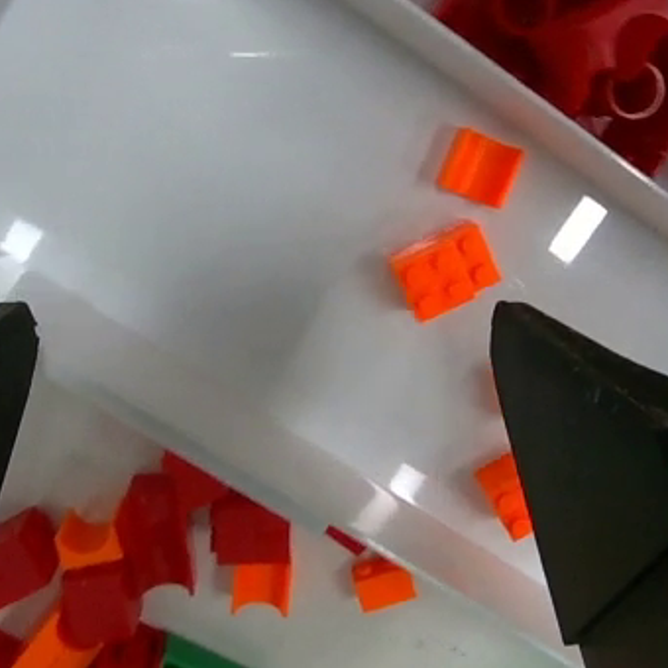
In the image, the sideways direction away from the white tray at 95,134 for the gripper is right.
If the robot picked up the white tray at 95,134, it would carry it to the small orange brick at 480,169 by moving it to the right in the frame.
Along the image's vertical axis, the green brick at 191,667 is displaced from the white tray at 95,134 in this direction: down.
If the green brick at 191,667 were picked up and set down at the small orange brick at 480,169, it would have traveled across the image to the right.
Vertical direction in the photo, the small orange brick at 480,169 to the green brick at 191,667: down.
